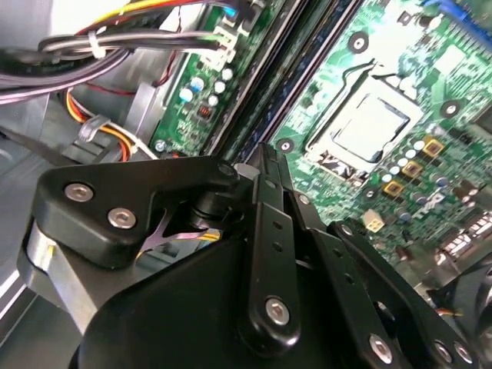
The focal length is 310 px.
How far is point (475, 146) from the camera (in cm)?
20.4
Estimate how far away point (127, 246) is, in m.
0.071
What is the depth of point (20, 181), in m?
0.136
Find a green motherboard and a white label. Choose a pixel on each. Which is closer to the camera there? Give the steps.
Green motherboard: at (385, 141), depth ≈ 19.9 cm
White label: at (436, 199), depth ≈ 22.7 cm
Compare the depths: 19.9 < 22.7
Closer: green motherboard
